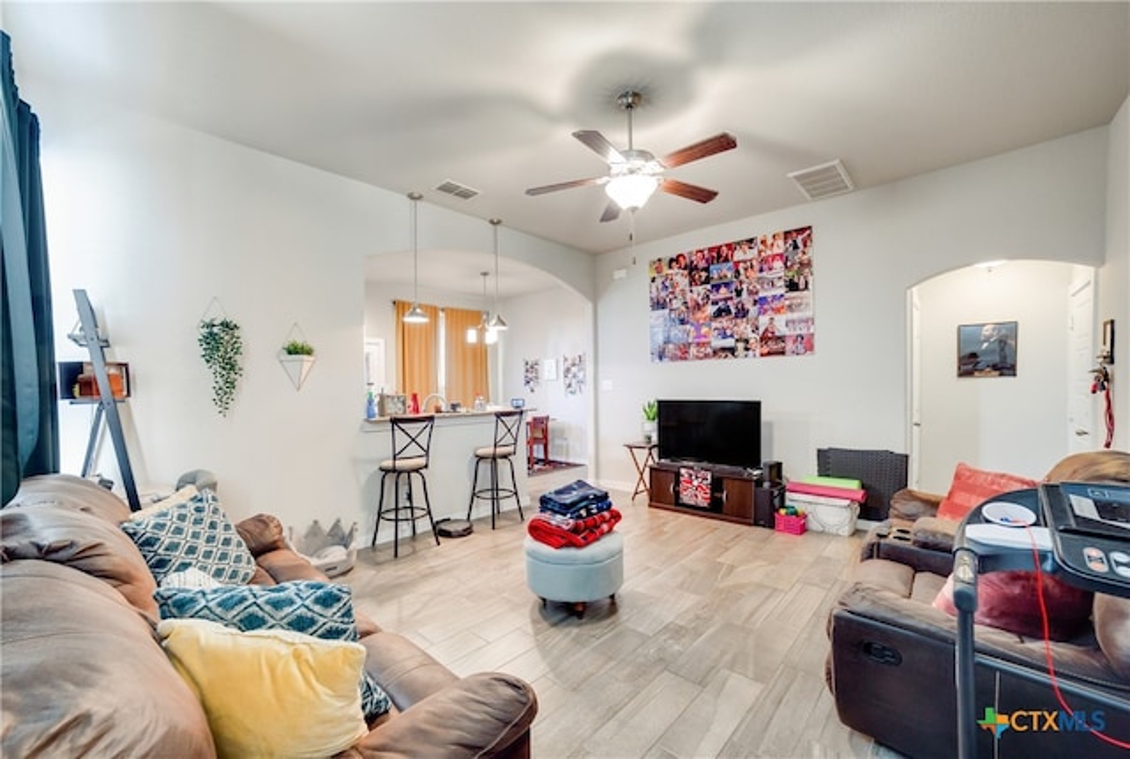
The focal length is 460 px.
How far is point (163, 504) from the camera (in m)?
2.180
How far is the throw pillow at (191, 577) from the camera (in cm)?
161.8
